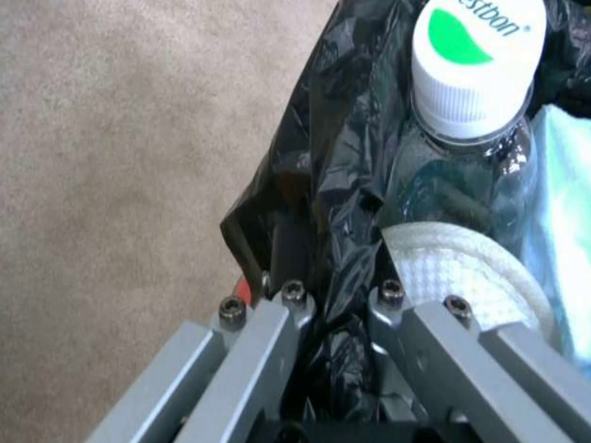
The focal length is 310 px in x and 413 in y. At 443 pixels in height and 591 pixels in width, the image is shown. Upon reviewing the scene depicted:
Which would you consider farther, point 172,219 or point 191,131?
point 191,131

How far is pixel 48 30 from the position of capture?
1.770ft

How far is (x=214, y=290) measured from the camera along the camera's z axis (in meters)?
0.52

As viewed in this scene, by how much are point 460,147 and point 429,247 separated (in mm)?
26

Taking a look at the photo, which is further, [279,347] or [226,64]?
[226,64]

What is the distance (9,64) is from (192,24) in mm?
353

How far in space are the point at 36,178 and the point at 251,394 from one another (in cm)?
54.4

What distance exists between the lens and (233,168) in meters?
0.63

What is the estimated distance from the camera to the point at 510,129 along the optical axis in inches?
3.65

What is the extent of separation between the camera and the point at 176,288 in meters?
0.49

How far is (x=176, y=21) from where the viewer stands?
697 millimetres

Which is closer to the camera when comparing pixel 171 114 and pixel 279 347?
pixel 279 347

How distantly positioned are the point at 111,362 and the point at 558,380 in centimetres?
48.2

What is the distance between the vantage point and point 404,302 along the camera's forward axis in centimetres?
9.0

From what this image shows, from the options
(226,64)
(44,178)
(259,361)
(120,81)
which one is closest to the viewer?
(259,361)

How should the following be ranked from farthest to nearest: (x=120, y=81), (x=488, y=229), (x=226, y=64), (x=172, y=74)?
(x=226, y=64), (x=172, y=74), (x=120, y=81), (x=488, y=229)

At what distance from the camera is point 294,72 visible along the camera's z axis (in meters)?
0.84

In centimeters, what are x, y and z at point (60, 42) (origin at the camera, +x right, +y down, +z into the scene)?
(-42.0, -24.0, 54.3)

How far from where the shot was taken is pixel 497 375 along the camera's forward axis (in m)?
0.06

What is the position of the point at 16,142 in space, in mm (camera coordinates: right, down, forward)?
(-416, -88, 453)

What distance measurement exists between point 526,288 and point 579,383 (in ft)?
0.13

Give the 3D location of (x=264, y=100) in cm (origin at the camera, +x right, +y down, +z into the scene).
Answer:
(-7.5, -21.9, 74.4)

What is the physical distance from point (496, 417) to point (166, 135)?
0.61 meters
